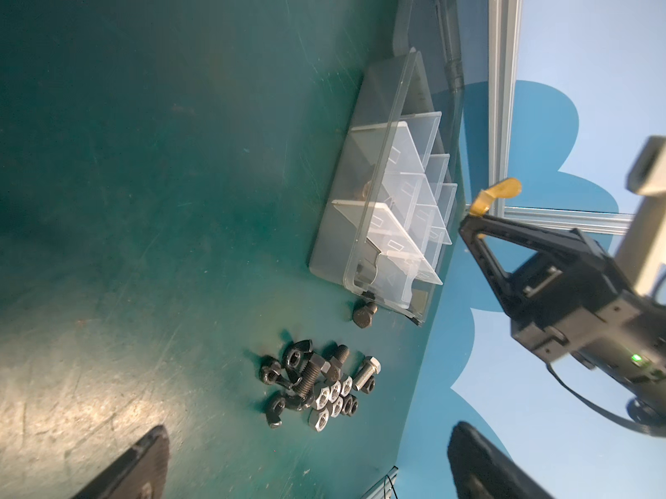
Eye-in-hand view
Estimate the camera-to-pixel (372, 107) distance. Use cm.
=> 24.5cm
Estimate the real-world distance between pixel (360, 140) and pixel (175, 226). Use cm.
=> 16.5cm
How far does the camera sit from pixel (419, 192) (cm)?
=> 29.7cm
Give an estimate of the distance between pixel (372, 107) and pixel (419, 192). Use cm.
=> 9.6cm
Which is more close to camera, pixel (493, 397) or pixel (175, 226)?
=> pixel (175, 226)
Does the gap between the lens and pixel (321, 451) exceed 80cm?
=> no
